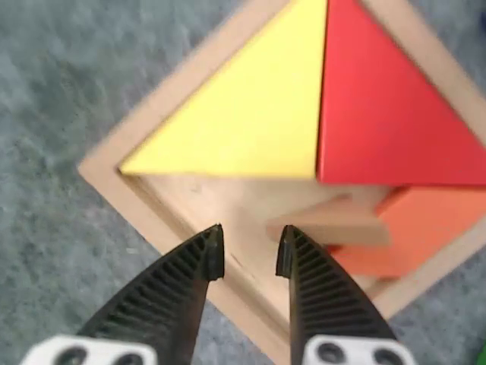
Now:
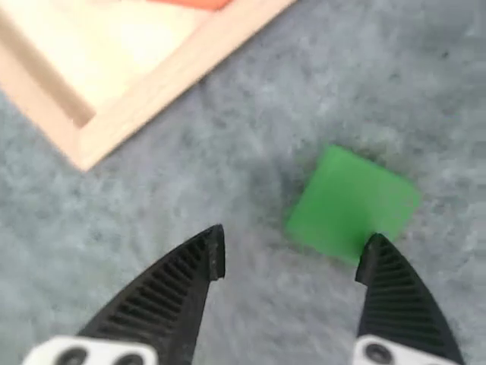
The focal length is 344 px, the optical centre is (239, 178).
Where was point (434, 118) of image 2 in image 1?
out of view
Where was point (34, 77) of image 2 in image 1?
[264, 314]
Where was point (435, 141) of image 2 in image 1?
out of view
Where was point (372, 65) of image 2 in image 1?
out of view
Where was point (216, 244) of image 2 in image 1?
on the gripper
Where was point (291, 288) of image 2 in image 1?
out of view
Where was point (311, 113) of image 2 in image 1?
[475, 314]
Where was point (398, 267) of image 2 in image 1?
on the gripper
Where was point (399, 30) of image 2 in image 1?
out of view
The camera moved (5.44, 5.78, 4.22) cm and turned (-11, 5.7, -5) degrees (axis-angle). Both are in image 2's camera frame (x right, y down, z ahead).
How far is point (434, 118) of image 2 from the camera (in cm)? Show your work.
In image 1: out of view, so can't triangulate
Estimated depth ≈ 12.1 cm
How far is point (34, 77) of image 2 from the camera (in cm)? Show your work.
In image 1: (264, 314)
Lens distortion: small
With the camera's turn undone = (264, 314) rotated by (11, -5.7, 5) degrees = (221, 242)
Disparity in x = 221 − 34 = 187 px
Pixels from centre = 221 − 239 = -18 px
Depth = (focal length × move right − pixels from centre × move ahead) ÷ disparity = (344 × 5.44 − (-18) × 4.22) ÷ 187 = (1871.36 − (-75.96)) ÷ 187 = 1947.32 ÷ 187 = 10.4 cm
